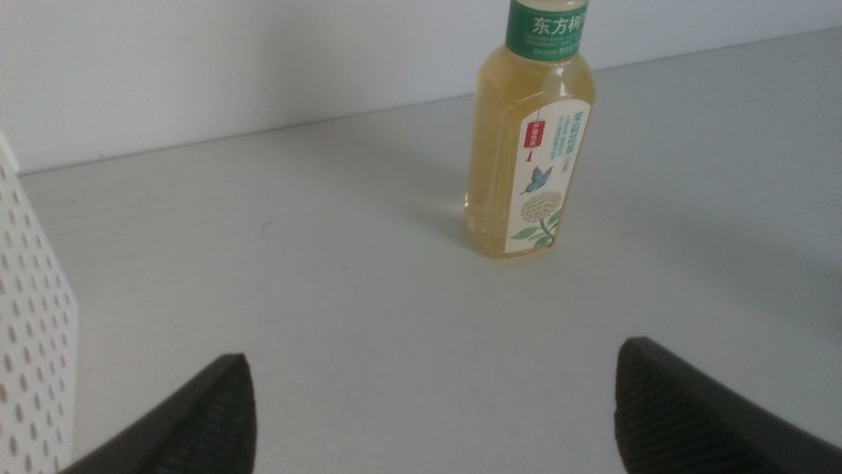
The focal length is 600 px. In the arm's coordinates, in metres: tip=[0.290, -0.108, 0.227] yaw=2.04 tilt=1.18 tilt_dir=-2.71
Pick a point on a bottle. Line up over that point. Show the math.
Bottle: at (536, 92)
Spot straight below the gripper: below the picture
Offset right in the picture ≈ 0.066 m
Offset up in the picture ≈ 0.225 m
Picture right, in the arm's axes = (cos(yaw), sin(yaw)) = (cos(2.04), sin(2.04)) = (-0.452, 0.892)
Picture up, in the arm's axes = (-sin(yaw), cos(yaw)) = (-0.892, -0.452)
Move = offset right × picture right + offset up × picture up = 0.066 × (-0.452, 0.892) + 0.225 × (-0.892, -0.452) = (-0.231, -0.043) m
New position = tip + move = (0.290, -0.108) + (-0.231, -0.043) = (0.059, -0.151) m
Distance to move = √((-0.231)² + (-0.043)²) = 0.235 m
Lined up before moving (within 0.02 m)? 0.235 ≥ 0.02, so no
